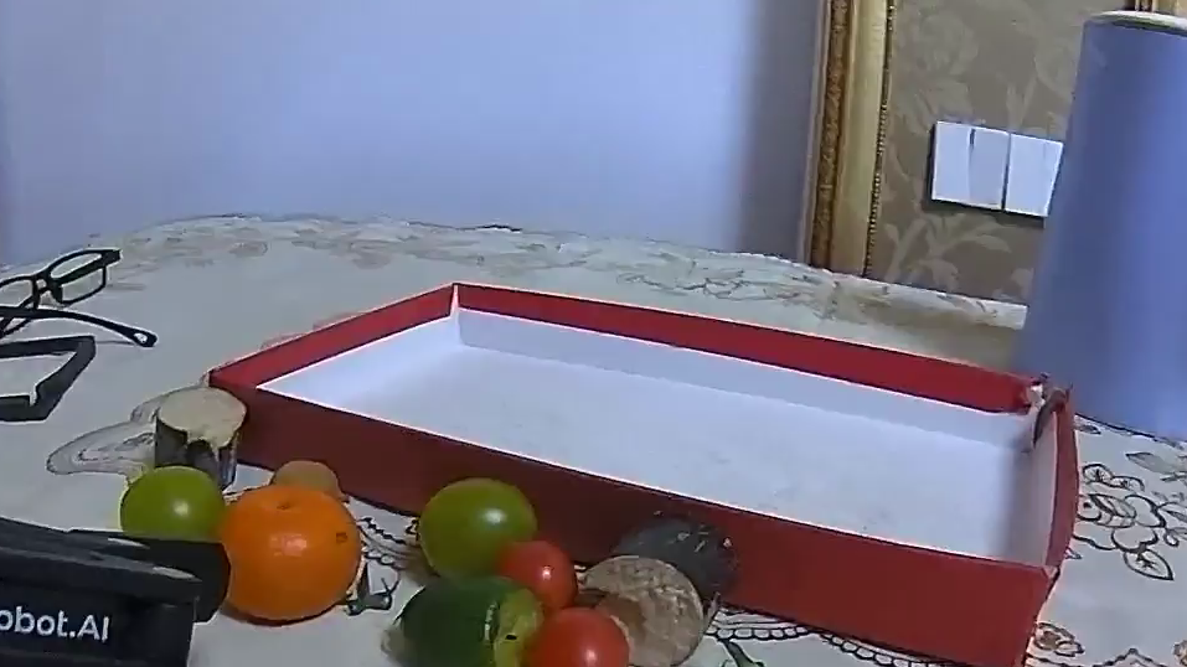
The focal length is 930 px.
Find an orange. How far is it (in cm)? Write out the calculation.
Position in the image: (292, 541)
Edges: (284, 483), (300, 619)
Size in the image = √((300 − 284)² + (619 − 483)²) = 137 px
Actual size ≈ 4.0 cm
Distance = focal length × actual size ÷ size in the image = 930 × 4.0 ÷ 137 = 27.2 cm
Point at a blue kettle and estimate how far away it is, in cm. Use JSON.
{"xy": [1154, 306], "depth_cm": 42.5}
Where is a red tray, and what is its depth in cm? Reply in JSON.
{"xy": [892, 496], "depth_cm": 35.1}
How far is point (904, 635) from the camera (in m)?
0.252
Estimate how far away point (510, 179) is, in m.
1.112
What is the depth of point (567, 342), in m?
0.479
